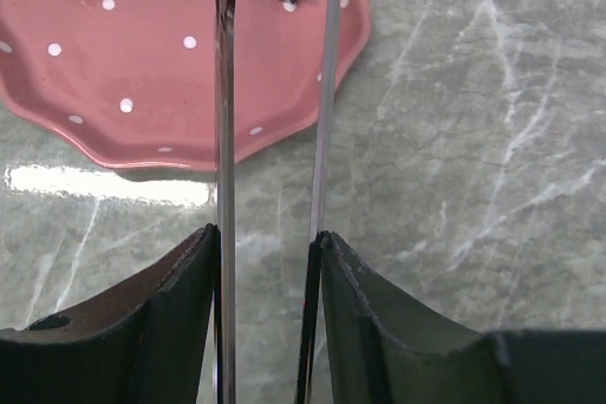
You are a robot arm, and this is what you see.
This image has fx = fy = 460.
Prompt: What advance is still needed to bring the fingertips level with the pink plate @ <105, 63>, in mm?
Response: roughly 108 millimeters

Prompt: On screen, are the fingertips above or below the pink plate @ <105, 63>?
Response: below

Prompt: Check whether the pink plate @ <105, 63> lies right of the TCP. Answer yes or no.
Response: no

